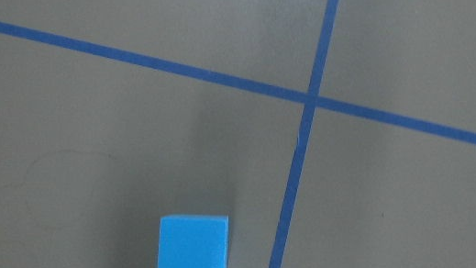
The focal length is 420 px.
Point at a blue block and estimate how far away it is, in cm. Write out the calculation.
Position in the image: (193, 240)
Edges: (159, 249), (226, 251)
Span in the image = √((226 - 159)² + (251 - 249)²) = 67 px
Real span ≈ 5.1 cm
Distance = focal length × real span / span in the image = 420 × 5.1 / 67 = 32.0 cm
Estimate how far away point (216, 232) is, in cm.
31.9
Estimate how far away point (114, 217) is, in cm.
36.9
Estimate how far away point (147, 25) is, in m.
0.392
